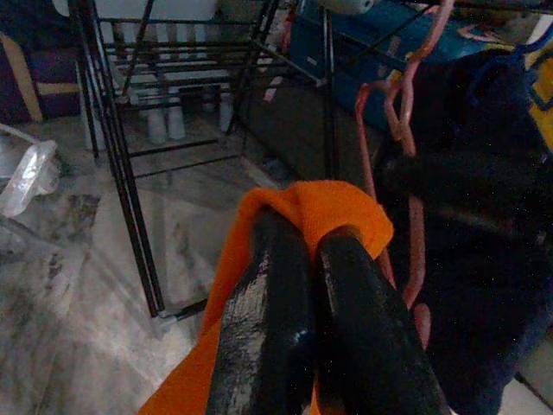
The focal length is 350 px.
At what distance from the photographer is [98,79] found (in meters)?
0.625

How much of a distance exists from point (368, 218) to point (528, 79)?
41.5 centimetres

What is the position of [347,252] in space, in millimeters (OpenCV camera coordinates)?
(13, 9, 69)

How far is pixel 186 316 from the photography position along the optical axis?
2.761ft

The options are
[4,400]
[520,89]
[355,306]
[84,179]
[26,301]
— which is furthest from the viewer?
[84,179]

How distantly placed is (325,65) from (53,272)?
889 millimetres

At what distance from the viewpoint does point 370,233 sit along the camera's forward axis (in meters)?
0.088

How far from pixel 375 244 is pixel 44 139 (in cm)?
155.6

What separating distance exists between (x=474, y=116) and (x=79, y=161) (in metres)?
1.276

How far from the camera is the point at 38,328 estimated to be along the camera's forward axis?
2.621 ft

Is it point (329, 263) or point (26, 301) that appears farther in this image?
point (26, 301)

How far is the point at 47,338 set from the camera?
30.96 inches

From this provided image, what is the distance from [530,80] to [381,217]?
41.2cm

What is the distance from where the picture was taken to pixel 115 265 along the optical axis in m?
0.957

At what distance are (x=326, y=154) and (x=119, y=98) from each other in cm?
53.6

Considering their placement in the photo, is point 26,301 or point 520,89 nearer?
point 520,89

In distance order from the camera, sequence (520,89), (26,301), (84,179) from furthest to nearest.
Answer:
(84,179) > (26,301) > (520,89)

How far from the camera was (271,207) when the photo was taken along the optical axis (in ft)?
0.290

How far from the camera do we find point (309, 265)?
70mm

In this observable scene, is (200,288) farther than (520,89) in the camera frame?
Yes

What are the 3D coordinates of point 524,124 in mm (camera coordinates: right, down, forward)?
(275, -92, 391)

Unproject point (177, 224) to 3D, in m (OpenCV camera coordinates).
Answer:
(-0.325, 0.056, 1.109)

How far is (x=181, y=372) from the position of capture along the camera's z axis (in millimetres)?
90
